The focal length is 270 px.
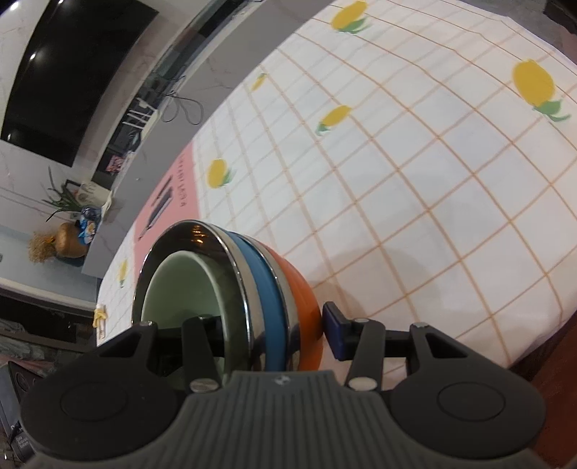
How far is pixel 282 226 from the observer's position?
28.5 cm

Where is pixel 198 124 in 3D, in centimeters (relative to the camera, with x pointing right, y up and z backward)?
(-49.4, 67.9, -139.6)

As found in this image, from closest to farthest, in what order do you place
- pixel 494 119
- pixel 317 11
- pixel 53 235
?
pixel 494 119 → pixel 317 11 → pixel 53 235

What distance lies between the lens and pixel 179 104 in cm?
125.9

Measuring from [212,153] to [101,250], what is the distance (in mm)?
2057

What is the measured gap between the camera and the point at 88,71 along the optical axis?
0.97 metres

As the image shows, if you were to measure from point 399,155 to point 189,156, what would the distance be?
43.3 centimetres

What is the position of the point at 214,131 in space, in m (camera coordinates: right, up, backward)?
(-0.132, 0.210, -0.469)

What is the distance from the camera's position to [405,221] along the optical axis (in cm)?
19.8

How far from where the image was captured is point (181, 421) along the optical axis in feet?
0.14

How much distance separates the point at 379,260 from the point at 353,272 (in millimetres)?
24

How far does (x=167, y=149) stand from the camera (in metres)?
1.46

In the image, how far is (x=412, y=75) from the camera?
0.725 feet

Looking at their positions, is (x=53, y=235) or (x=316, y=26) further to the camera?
(x=53, y=235)

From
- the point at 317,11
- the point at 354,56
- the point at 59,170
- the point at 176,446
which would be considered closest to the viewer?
the point at 176,446

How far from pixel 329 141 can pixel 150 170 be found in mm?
1586

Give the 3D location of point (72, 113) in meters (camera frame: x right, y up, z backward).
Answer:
(-1.292, 0.784, -1.119)

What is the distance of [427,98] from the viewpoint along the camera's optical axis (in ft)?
0.68

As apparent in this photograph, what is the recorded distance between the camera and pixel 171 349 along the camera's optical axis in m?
0.09

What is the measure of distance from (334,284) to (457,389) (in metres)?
0.18

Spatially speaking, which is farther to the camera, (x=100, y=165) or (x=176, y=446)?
(x=100, y=165)

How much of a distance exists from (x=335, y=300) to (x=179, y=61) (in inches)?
65.43

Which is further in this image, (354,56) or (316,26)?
(316,26)
